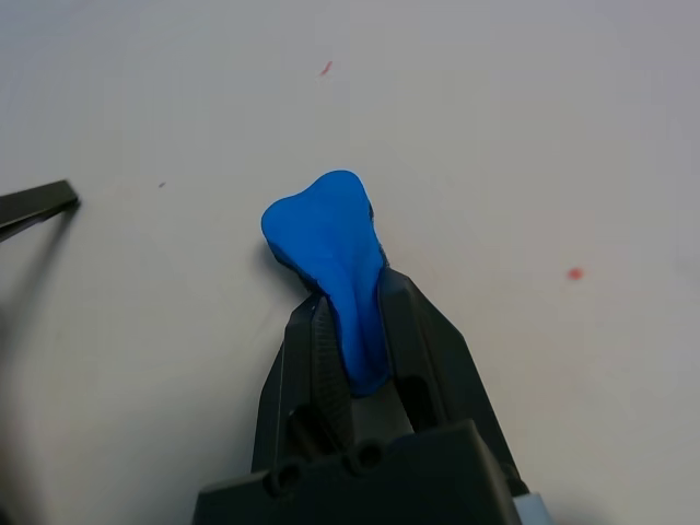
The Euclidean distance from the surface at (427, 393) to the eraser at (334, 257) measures 6cm.
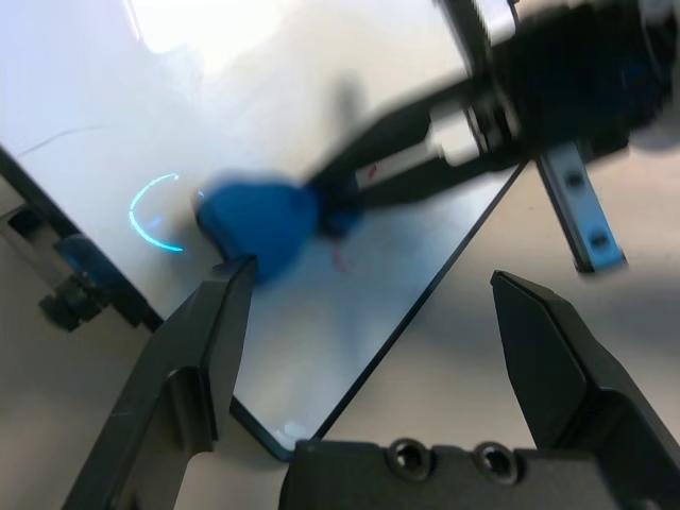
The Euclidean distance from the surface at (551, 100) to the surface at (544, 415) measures 10cm.
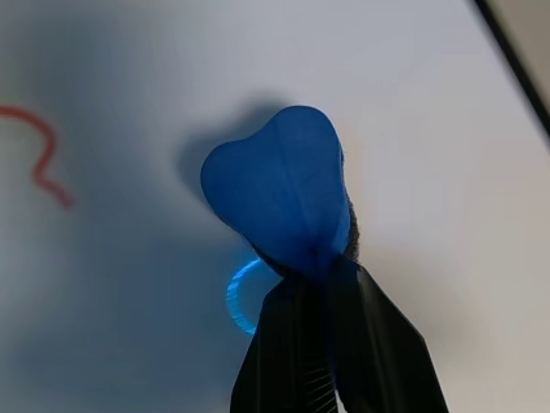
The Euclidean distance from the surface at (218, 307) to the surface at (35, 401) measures 8cm.
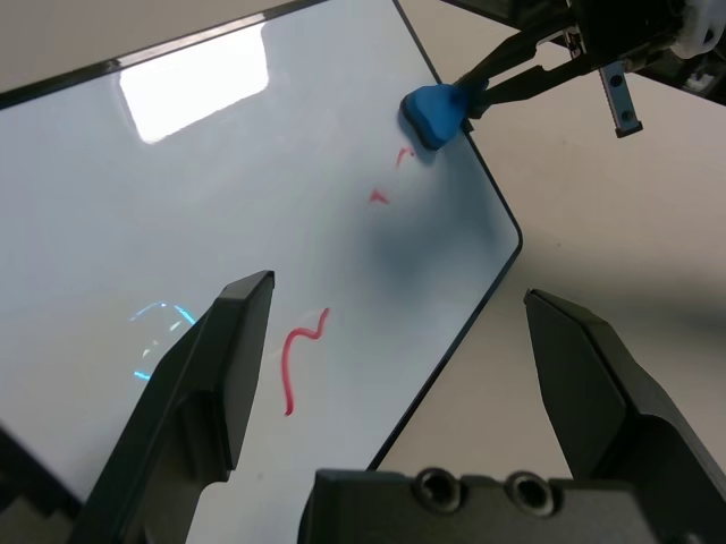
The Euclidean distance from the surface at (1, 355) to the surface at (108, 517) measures 14cm.
